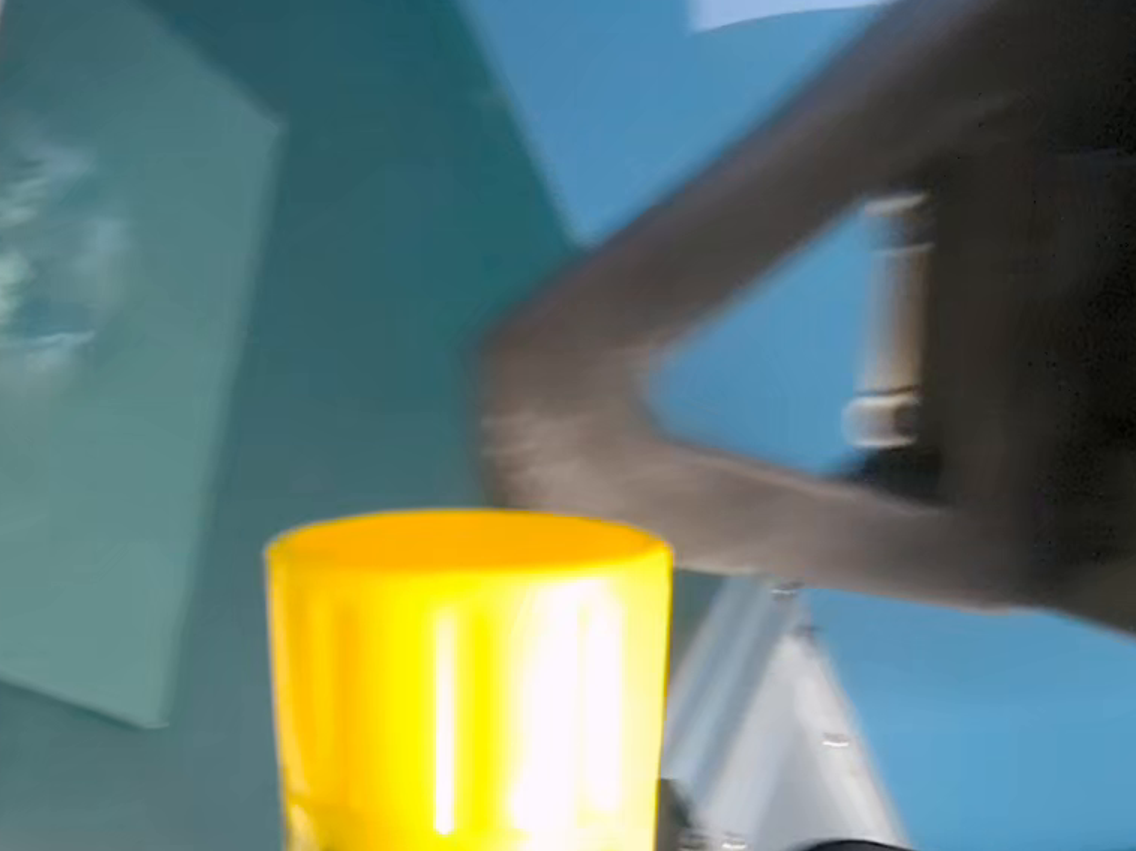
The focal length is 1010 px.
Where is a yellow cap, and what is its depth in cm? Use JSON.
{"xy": [466, 634], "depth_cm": 5.6}
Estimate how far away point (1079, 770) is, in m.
0.618
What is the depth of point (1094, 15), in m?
0.099
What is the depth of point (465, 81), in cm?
46.3
